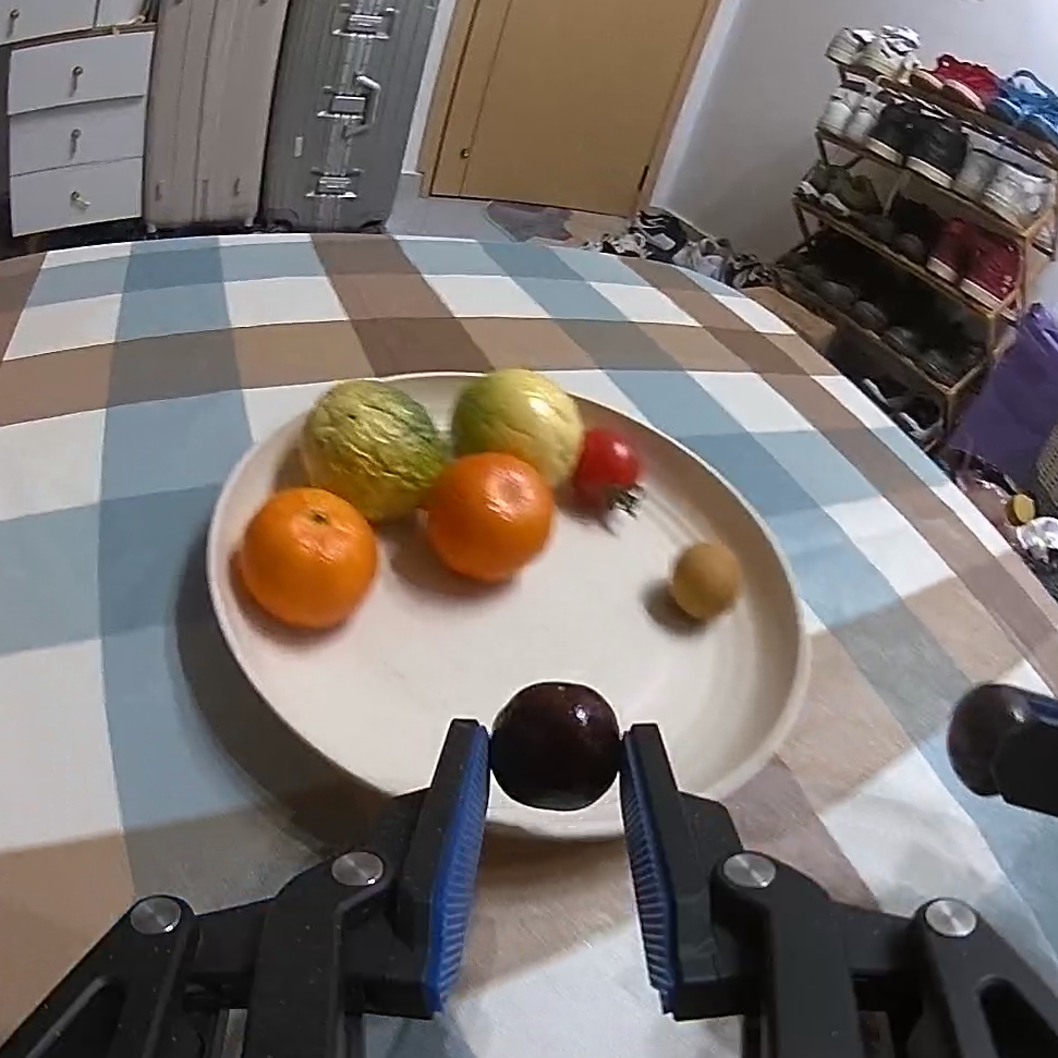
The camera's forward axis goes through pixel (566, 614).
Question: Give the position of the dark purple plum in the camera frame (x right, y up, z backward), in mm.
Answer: (0, -35, -119)

